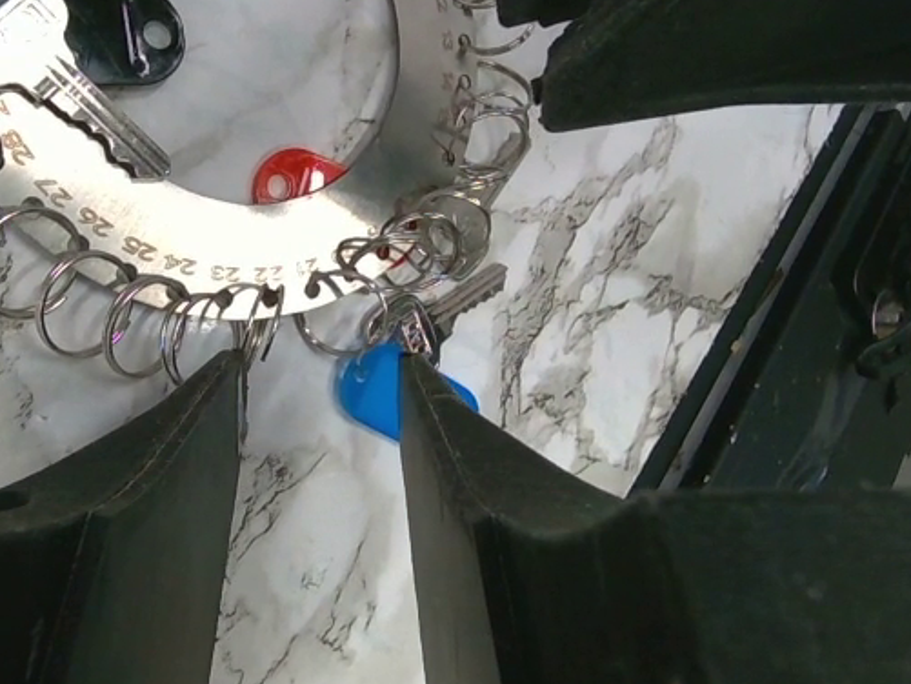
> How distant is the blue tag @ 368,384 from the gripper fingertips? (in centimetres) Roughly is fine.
4 cm
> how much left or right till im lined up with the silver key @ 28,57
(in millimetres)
59 mm left
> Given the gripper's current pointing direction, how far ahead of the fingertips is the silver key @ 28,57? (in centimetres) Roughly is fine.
5 cm
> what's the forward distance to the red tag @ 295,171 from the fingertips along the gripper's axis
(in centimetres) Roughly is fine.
5 cm
